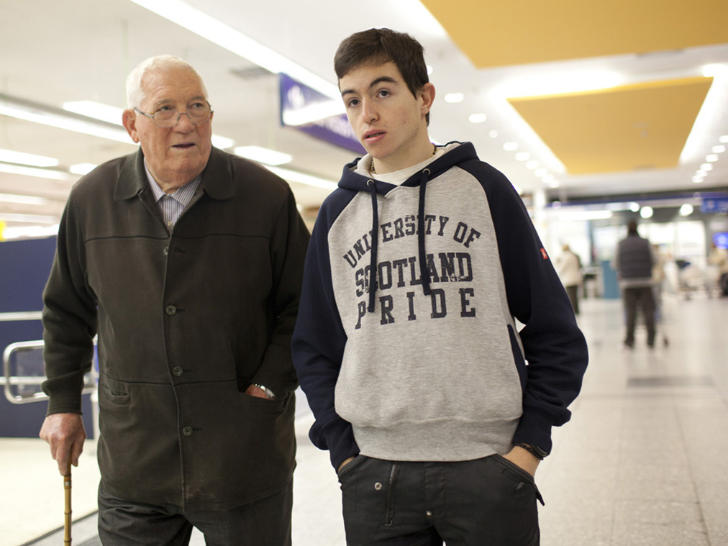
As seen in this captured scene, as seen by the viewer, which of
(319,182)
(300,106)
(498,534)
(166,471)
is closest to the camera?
(498,534)

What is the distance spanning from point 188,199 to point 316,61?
6998 millimetres

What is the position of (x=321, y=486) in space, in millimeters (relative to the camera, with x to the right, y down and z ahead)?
(-238, 1202, 3916)

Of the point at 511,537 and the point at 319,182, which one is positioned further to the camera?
the point at 319,182

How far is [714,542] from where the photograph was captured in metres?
2.98

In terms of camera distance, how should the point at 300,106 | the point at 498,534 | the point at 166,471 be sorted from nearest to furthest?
the point at 498,534
the point at 166,471
the point at 300,106

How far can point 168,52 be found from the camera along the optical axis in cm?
786

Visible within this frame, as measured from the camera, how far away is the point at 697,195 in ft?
79.0

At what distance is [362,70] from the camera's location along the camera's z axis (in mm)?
1326

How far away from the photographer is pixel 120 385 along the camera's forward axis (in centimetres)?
158

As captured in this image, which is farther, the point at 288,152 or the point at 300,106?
the point at 288,152

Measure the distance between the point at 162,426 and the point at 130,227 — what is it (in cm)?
46

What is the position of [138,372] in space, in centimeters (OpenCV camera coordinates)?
(-51, 23, 156)

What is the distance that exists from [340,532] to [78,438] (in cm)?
184

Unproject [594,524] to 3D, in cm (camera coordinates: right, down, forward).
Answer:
(106, 116, 324)

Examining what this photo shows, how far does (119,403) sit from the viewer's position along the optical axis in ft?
5.17

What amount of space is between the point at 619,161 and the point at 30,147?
1268cm

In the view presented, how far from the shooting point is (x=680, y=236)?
25.9 meters

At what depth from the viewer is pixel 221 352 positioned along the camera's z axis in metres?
1.54

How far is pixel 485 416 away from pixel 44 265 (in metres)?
4.85

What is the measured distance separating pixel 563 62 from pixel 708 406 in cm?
480

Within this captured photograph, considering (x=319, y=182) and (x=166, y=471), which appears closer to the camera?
(x=166, y=471)

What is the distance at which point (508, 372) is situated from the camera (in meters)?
1.24
